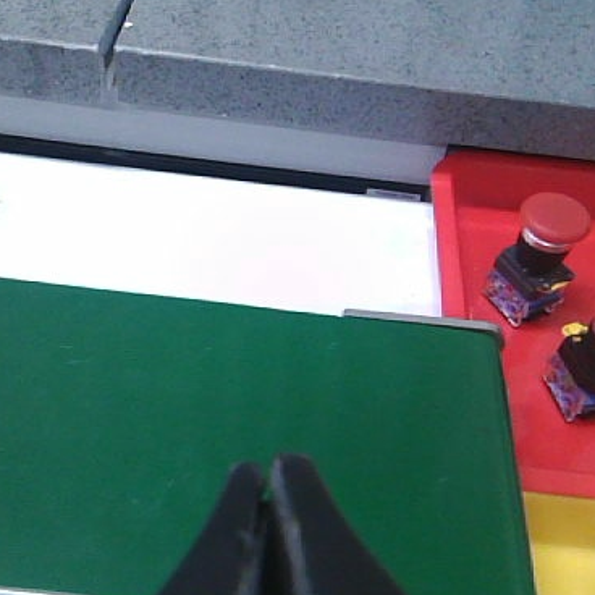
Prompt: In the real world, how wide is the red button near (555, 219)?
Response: 3.6 cm.

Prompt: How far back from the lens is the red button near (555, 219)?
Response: 43.0 cm.

